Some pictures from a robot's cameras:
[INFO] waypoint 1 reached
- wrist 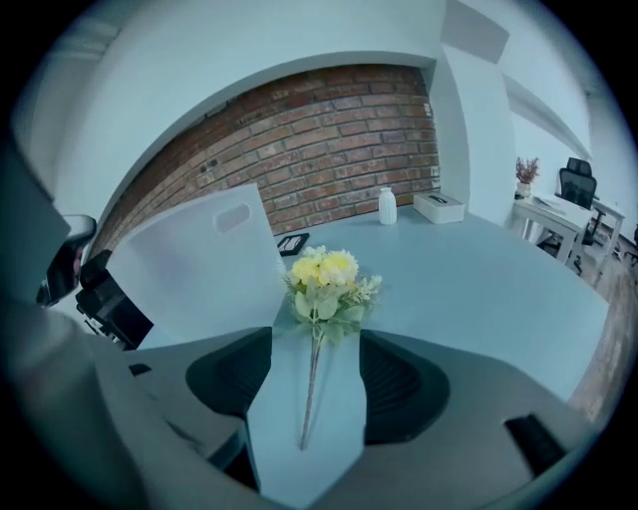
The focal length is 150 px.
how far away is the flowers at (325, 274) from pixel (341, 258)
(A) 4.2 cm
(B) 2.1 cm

A

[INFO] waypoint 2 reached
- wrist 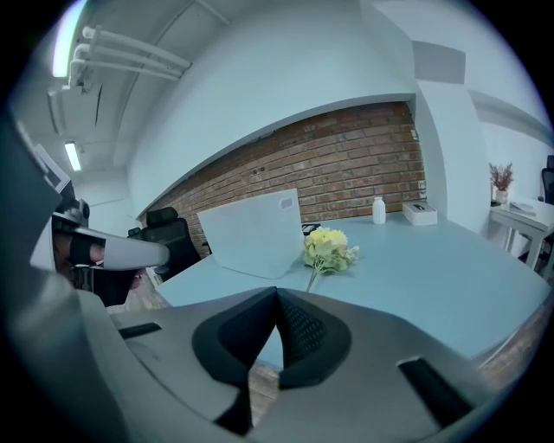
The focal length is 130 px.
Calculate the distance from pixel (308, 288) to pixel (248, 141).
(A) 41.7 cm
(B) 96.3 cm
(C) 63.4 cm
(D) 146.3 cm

B

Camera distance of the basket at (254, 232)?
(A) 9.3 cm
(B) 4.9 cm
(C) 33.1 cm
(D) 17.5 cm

C

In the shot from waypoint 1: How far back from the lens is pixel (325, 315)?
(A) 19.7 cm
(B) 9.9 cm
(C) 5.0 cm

A

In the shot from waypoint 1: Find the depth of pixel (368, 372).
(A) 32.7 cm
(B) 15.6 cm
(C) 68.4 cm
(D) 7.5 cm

D

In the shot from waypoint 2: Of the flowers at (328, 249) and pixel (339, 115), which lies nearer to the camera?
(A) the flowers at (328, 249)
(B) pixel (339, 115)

A

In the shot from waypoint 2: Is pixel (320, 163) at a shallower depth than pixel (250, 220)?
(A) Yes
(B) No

B

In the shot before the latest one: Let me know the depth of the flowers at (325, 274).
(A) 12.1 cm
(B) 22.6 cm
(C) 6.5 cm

B

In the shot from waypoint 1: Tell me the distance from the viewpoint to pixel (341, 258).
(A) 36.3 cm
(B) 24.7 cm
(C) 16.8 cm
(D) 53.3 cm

B

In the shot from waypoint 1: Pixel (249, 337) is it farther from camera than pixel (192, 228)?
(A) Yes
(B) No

B

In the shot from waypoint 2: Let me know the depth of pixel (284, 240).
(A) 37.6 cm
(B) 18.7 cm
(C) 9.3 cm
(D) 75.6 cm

A

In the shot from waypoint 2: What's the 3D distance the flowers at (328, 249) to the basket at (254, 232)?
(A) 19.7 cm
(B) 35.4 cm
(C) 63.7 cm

A

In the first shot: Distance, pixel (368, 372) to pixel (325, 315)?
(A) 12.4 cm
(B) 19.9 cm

A

